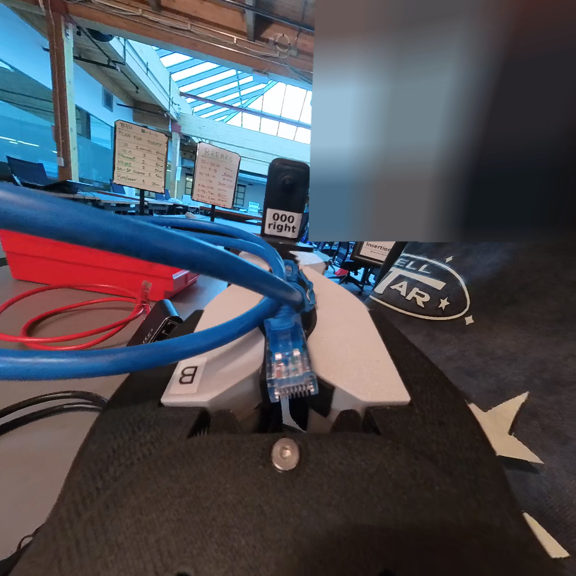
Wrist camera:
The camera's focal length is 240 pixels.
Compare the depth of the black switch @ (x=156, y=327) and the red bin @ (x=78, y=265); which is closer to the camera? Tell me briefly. The black switch, I think.
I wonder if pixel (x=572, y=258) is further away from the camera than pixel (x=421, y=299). No
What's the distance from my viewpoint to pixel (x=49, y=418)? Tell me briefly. Depth: 19.4 centimeters.
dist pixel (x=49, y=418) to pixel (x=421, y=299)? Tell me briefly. Roughly 33.2 centimeters.
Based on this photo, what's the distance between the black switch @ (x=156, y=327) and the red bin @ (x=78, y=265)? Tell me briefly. I get 28.8 centimeters.
